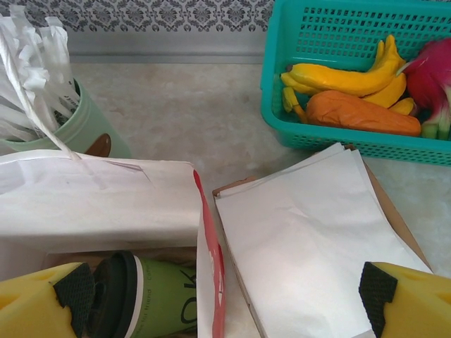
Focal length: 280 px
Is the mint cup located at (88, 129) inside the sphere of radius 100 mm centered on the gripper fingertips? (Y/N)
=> N
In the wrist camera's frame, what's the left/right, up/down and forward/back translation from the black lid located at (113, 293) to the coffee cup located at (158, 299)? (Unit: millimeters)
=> right: 38, down: 11 and forward: 11
